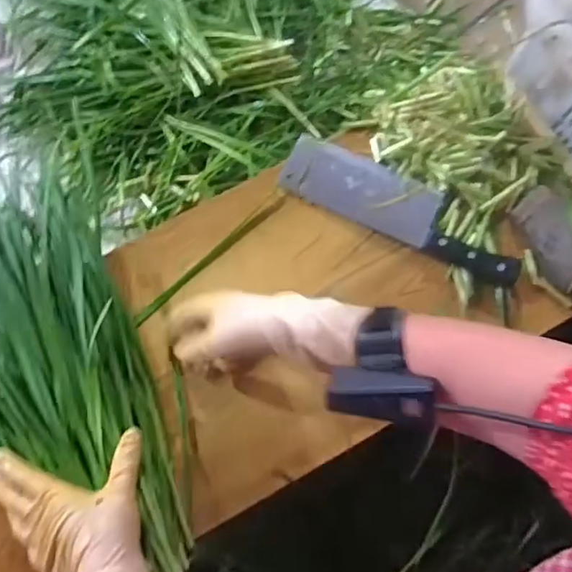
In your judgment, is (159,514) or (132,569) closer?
(132,569)

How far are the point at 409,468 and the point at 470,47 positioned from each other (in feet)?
2.552

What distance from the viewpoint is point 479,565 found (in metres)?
0.716

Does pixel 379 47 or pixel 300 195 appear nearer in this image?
pixel 300 195

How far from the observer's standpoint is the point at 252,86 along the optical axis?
34.82 inches

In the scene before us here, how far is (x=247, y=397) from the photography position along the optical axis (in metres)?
0.581

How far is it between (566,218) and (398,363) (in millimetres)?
330

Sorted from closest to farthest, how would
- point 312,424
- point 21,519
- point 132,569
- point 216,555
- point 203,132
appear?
point 132,569, point 21,519, point 312,424, point 216,555, point 203,132

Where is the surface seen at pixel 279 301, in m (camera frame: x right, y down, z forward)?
(-0.006, 0.012, 0.472)

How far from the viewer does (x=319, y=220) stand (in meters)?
0.624

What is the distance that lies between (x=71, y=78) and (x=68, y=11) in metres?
0.127

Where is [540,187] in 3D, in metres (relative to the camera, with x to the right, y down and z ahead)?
(0.287, -0.112, 0.643)

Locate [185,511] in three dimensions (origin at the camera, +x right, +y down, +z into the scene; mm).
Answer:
(-98, 218, 548)

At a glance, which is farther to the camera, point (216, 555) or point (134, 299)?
point (216, 555)

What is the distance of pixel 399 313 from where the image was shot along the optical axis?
16.42 inches

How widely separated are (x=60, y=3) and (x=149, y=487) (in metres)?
0.829

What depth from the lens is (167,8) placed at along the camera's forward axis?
2.815 feet

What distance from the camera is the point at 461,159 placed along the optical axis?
0.633m

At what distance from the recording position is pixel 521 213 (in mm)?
637

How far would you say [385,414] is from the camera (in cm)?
37.6

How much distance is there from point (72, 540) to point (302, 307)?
267mm

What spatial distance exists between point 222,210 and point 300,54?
17.63 inches

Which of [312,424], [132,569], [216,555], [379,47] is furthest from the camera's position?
[379,47]
